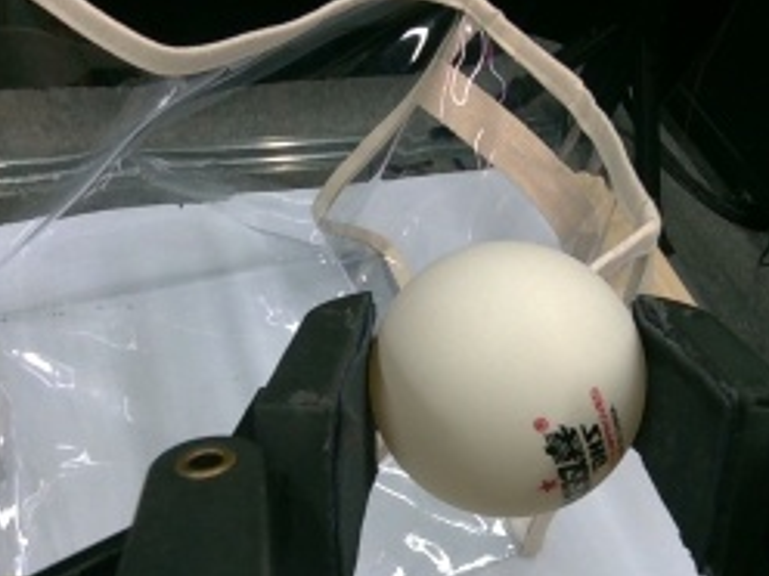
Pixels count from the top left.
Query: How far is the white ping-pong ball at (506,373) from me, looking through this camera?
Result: 8.2 centimetres
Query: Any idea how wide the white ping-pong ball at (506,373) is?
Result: 3.6 centimetres
